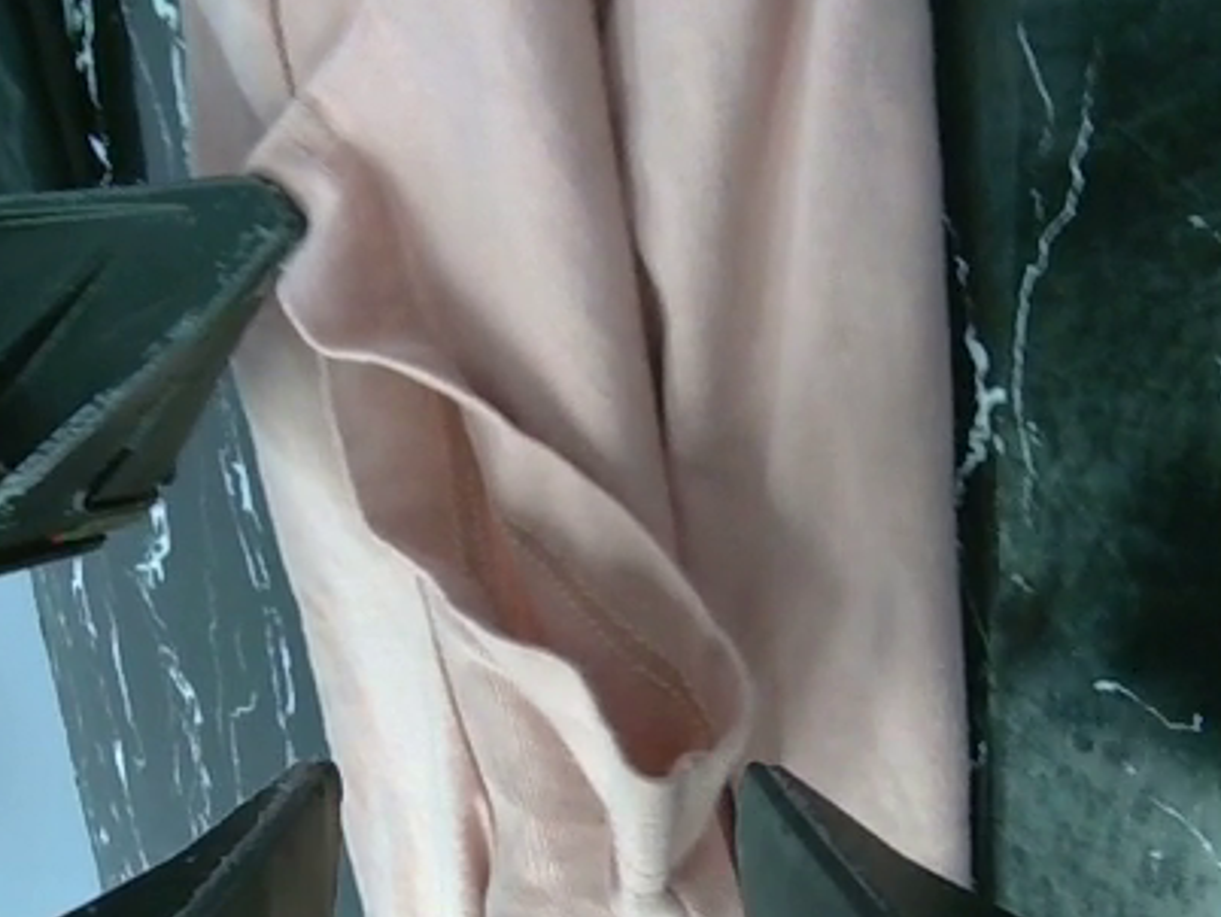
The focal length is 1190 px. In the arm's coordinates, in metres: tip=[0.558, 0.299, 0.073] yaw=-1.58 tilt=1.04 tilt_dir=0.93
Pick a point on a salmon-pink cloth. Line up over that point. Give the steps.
Salmon-pink cloth: pixel (593, 378)
Where the gripper would land: (759, 713)
Error right in the picture ≈ -0.030 m
Error up in the picture ≈ 0.045 m
Picture right, in the arm's axes = (cos(yaw), sin(yaw)) = (cos(-1.58), sin(-1.58)) = (-0.009, -1.000)
Picture up, in the arm's axes = (-sin(yaw), cos(yaw)) = (1.000, -0.009)
Move = error right · picture right + error up · picture up = -0.030 · (-0.009, -1.000) + 0.045 · (1.000, -0.009) = (0.045, 0.030) m
Target = tip + move = (0.558, 0.299) + (0.045, 0.030) = (0.603, 0.329) m
Length of the move = √(0.045² + 0.030²) = 0.054 m
Already lined up (within 0.02 m)? 0.054 ≥ 0.02, so no
